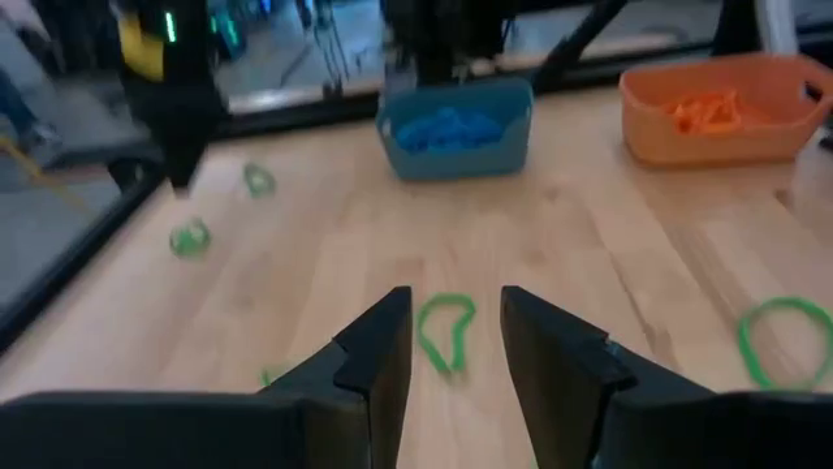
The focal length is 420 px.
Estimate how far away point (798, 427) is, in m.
0.035
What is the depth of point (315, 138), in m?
0.570
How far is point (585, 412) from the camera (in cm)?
6.6
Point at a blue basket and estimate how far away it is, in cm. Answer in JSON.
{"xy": [499, 98], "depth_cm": 45.2}
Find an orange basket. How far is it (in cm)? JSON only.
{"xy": [768, 80], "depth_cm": 38.4}
